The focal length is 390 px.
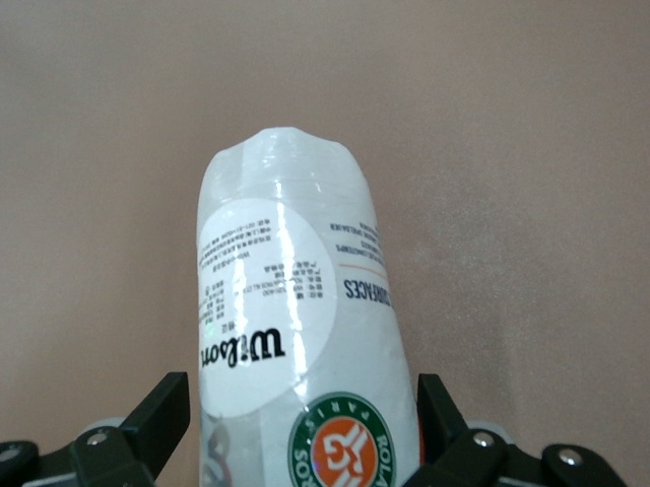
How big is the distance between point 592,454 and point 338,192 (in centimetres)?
10.0

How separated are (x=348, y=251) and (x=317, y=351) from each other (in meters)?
0.03

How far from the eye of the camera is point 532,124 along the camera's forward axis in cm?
19.3

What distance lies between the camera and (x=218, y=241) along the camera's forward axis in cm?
12.8

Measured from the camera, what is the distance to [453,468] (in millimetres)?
88

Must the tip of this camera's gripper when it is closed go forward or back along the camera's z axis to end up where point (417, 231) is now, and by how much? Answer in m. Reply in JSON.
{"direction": "forward", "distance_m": 0.025}

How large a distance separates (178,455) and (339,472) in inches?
4.69

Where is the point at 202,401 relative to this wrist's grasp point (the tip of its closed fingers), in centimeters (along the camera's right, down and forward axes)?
(-2.7, -1.7, -4.8)

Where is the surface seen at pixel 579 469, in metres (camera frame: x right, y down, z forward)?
(0.059, 0.052, 0.092)

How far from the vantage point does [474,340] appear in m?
0.16

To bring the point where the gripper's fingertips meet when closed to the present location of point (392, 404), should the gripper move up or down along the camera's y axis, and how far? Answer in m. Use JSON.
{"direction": "up", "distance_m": 0.019}

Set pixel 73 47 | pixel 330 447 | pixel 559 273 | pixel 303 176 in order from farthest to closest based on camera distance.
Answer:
pixel 73 47 → pixel 559 273 → pixel 303 176 → pixel 330 447

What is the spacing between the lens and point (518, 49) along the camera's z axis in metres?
0.21

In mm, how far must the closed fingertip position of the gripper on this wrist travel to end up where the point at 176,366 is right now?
76

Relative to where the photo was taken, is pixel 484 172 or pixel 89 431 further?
pixel 484 172

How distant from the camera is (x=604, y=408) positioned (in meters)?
0.14

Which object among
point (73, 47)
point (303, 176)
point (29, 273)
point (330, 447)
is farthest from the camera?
point (73, 47)

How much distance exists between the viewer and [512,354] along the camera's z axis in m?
0.16

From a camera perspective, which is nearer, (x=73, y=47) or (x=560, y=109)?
(x=560, y=109)

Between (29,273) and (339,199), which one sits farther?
(29,273)

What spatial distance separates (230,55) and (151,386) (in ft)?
0.74

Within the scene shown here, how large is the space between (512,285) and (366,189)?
0.08 m

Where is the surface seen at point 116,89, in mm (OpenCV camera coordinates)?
(-168, -125, 309)

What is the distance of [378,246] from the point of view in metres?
0.14

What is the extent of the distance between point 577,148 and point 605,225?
0.04 m

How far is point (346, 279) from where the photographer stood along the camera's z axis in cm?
11.8

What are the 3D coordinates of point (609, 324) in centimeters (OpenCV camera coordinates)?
(10.9, 3.0, 15.1)
